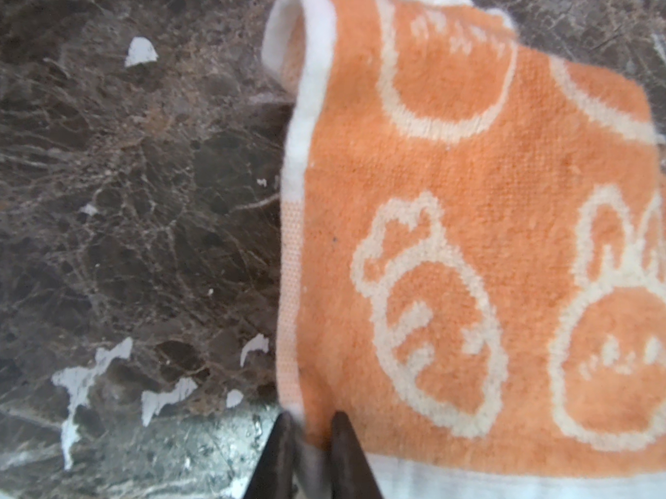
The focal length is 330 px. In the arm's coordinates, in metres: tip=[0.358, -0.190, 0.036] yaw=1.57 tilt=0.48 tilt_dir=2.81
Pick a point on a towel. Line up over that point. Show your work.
Towel: at (493, 290)
Going straight down, the gripper lands at: (307, 433)
Gap right in the picture ≈ 0.053 m
Gap up in the picture ≈ 0.039 m
Picture right, in the arm's axes = (cos(yaw), sin(yaw)) = (cos(1.57), sin(1.57)) = (0.001, 1.000)
Picture up, in the arm's axes = (-sin(yaw), cos(yaw)) = (-1.000, 0.001)
Move = gap right × picture right + gap up × picture up = 0.053 × (0.001, 1.000) + 0.039 × (-1.000, 0.001) = (-0.039, 0.053) m
Target = tip + move = (0.358, -0.190) + (-0.039, 0.053) = (0.319, -0.137) m
Distance to move = √((-0.039)² + 0.053²) = 0.066 m
Already lined up (within 0.02 m)? 0.066 ≥ 0.02, so no
